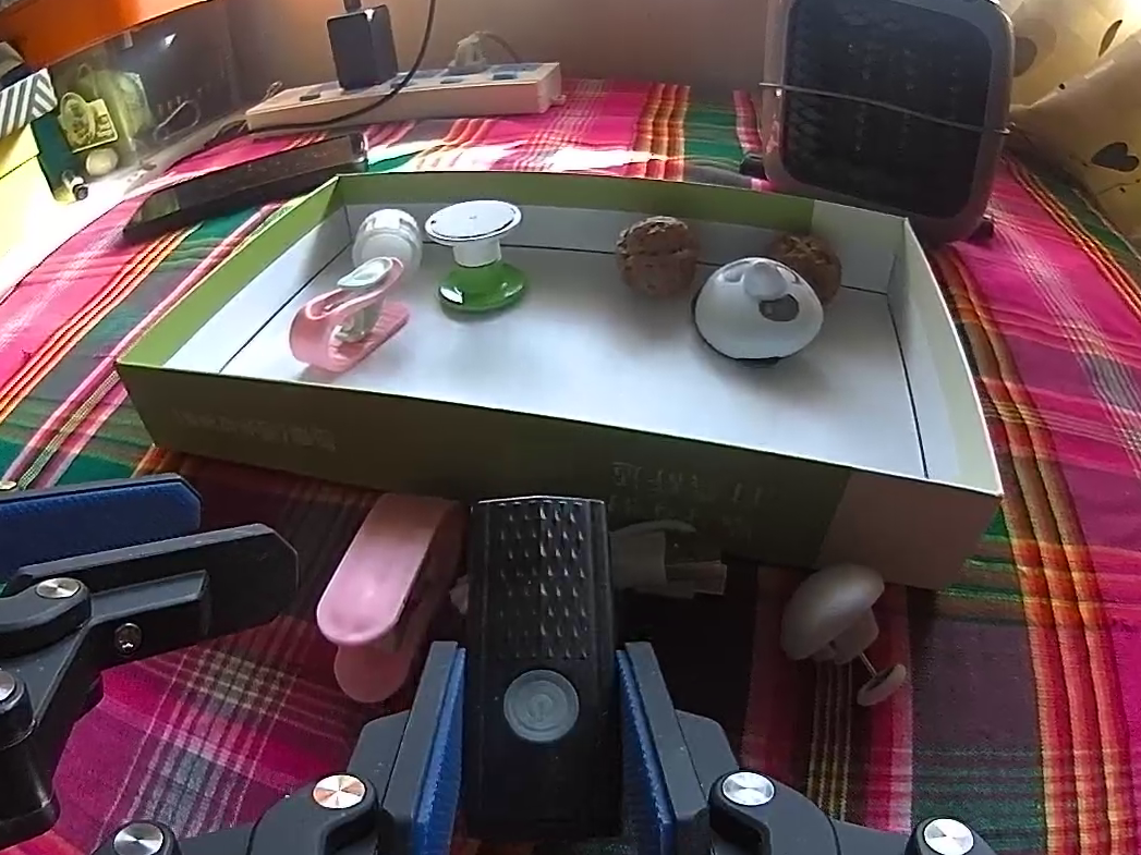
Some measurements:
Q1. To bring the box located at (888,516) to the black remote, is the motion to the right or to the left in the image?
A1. left

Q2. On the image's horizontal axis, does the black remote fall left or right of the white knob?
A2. left

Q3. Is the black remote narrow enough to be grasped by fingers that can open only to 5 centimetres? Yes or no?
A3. yes

